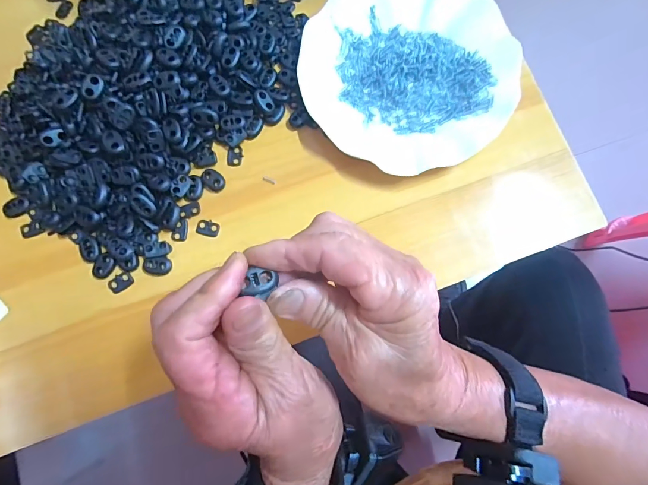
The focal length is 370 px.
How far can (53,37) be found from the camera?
343mm

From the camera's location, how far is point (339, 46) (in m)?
0.33

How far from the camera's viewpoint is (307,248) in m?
0.17

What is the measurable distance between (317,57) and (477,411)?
0.29m

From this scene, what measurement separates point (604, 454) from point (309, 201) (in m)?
0.26

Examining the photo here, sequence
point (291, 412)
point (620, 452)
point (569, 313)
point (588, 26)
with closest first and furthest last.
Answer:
point (291, 412), point (620, 452), point (569, 313), point (588, 26)

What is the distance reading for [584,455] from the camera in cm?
20.3

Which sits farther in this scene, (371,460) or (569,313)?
(569,313)

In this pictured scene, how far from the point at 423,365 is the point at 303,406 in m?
0.06

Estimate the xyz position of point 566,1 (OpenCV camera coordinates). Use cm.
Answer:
(68.6, -68.3, 99.1)

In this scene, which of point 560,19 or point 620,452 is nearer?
point 620,452

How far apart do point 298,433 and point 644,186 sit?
130.1cm

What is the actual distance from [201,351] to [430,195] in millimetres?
222

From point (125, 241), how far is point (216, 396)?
199 millimetres

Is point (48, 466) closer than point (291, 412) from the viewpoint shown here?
No

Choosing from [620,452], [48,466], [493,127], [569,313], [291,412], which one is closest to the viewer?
[291,412]

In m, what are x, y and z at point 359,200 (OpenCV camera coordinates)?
(0.031, -0.035, 0.310)

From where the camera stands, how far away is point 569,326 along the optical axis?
339 millimetres

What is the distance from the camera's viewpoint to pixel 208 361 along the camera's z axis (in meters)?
0.16

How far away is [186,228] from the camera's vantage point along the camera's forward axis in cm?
31.8

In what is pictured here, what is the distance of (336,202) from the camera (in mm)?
311

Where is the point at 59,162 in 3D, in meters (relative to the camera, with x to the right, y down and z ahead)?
(-0.204, -0.062, 0.302)

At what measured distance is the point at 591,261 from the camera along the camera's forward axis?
2.392ft
